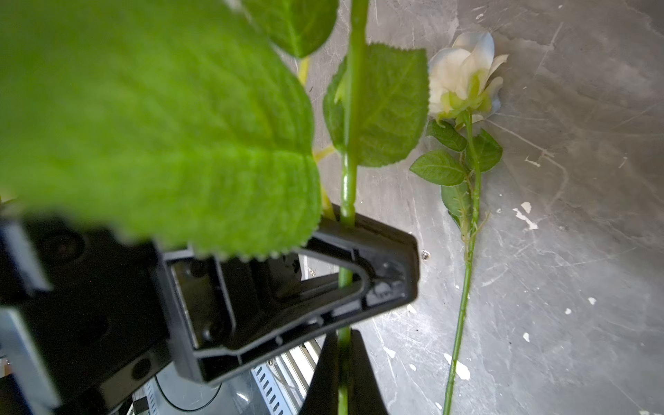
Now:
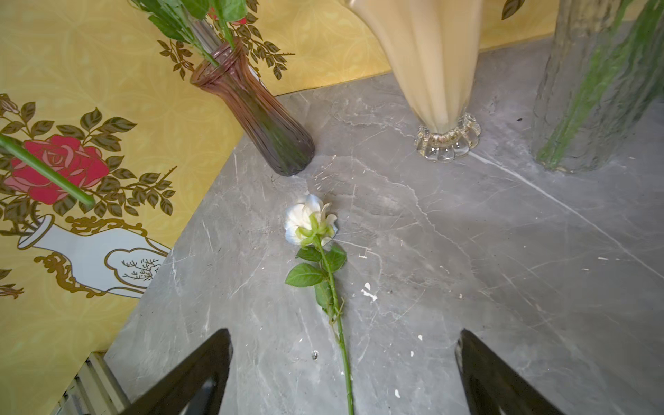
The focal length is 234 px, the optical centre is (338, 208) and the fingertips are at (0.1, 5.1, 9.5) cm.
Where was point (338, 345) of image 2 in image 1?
[463, 261]
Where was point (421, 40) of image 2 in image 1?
out of view
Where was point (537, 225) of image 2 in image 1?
out of view
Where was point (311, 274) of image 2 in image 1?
[449, 168]
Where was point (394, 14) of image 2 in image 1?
out of view
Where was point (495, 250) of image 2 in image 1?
out of view
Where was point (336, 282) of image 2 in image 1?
[480, 187]
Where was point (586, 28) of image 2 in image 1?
out of view
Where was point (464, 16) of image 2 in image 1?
out of view
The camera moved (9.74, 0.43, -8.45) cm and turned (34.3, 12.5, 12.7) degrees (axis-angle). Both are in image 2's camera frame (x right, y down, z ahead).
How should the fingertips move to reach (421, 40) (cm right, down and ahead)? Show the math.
In image 1: out of view, so can't triangulate
Estimated depth ~ 20.9 cm
Right of the camera ~ 7.4 cm
Down from the camera ~ -14.1 cm
Offset = (right, down, depth) - fingertips = (7.4, -14.1, 20.9) - (0.1, 5.1, 9.5) = (7.3, -19.2, 11.4) cm
Would the fingertips close on that exact spot? no
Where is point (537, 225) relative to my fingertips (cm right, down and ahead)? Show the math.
In image 1: out of view, so can't triangulate
Estimated depth ~ 25.3 cm
Right of the camera = (x - centre x) * depth / focal length = (537 - 338) * 25.3 / 234 = 21.5 cm
Down from the camera = (y - centre y) * depth / focal length = (225 - 208) * 25.3 / 234 = 1.8 cm
Offset = (right, down, depth) - fingertips = (21.5, 1.8, 25.3) - (0.1, 5.1, 9.5) = (21.4, -3.3, 15.8) cm
Would the fingertips close on that exact spot? no
